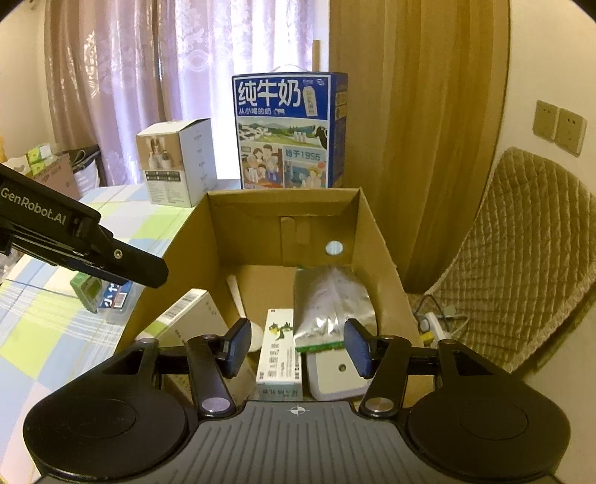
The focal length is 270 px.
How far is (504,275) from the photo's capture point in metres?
0.531

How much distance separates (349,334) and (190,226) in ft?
0.839

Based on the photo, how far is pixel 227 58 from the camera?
115.9 cm

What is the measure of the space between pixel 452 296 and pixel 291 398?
71.4 cm

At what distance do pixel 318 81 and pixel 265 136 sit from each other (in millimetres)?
166

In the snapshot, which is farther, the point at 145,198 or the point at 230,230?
the point at 145,198

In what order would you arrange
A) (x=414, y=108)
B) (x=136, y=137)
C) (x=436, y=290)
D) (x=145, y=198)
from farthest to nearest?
1. (x=436, y=290)
2. (x=145, y=198)
3. (x=414, y=108)
4. (x=136, y=137)

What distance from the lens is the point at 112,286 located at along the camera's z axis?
356mm

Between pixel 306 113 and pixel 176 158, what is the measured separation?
0.287 m

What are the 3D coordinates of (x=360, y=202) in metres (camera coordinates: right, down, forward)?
(0.085, -0.073, 0.357)

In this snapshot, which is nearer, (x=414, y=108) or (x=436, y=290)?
(x=414, y=108)

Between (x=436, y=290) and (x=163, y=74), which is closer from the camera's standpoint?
(x=436, y=290)

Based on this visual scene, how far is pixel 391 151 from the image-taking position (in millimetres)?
661

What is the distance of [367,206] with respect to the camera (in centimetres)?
32.0

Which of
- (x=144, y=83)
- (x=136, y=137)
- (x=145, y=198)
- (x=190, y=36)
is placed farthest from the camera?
(x=144, y=83)

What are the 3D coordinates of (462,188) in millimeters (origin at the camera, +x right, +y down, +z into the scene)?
(496, -208, 713)

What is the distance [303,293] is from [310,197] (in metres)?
0.127

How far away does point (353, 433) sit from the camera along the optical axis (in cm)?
4.8

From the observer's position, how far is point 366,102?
58.6cm

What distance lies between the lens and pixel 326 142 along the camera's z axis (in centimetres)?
50.1

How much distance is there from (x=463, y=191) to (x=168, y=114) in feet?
4.818

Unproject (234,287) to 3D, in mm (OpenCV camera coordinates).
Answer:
(-88, 43, 394)

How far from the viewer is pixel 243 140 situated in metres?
0.573
